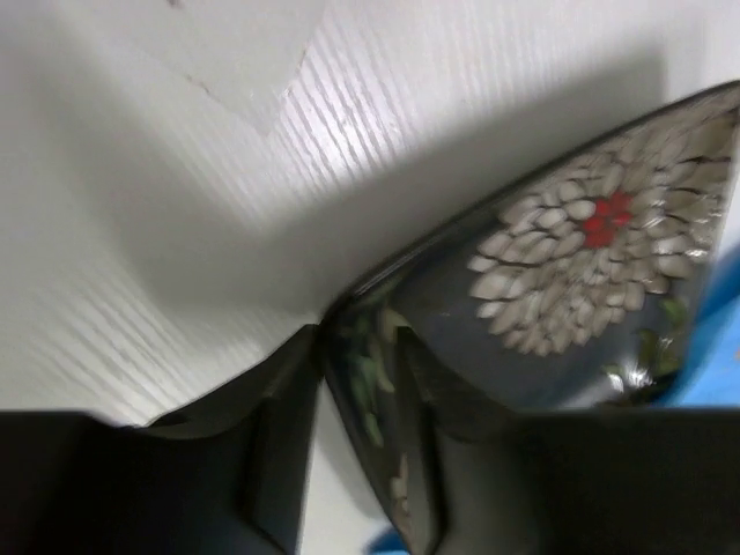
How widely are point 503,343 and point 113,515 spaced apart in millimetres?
171

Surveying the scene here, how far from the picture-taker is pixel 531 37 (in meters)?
0.146

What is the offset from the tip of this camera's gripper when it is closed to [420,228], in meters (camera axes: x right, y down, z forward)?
(0.023, -0.036, 0.012)

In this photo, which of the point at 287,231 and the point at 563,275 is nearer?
the point at 287,231

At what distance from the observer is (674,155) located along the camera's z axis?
0.176 metres

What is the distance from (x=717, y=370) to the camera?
0.373m

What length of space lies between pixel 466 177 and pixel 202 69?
3.62 inches

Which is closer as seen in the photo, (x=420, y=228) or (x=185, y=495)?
(x=185, y=495)

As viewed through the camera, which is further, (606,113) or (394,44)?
(606,113)

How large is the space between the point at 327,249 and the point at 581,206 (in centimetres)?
10.1

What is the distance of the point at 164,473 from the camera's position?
45 millimetres

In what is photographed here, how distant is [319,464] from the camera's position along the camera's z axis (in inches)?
7.75

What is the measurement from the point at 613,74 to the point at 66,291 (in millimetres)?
197

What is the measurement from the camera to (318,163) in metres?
0.133

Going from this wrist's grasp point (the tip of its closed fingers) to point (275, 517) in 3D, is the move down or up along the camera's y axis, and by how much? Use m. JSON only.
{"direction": "down", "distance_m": 0.025}

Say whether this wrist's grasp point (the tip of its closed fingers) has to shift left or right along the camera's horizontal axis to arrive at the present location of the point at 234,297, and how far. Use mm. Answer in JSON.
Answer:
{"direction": "left", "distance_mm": 38}

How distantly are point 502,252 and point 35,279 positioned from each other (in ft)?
0.476

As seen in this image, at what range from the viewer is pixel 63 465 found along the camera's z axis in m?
0.032

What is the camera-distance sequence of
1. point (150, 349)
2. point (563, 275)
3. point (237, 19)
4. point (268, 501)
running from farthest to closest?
point (563, 275) > point (150, 349) > point (237, 19) > point (268, 501)

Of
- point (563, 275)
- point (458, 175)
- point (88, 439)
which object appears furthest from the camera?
point (563, 275)

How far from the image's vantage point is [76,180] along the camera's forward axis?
0.353 feet

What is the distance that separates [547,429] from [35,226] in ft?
0.403

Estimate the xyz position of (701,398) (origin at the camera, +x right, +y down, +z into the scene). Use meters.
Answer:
(0.283, 0.099, 0.386)

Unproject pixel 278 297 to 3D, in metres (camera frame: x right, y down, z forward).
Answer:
(-0.031, 0.004, 0.148)

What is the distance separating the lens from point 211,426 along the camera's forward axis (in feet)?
0.226

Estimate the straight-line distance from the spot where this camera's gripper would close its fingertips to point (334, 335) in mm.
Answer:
8

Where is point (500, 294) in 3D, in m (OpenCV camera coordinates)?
(0.050, 0.004, 0.177)
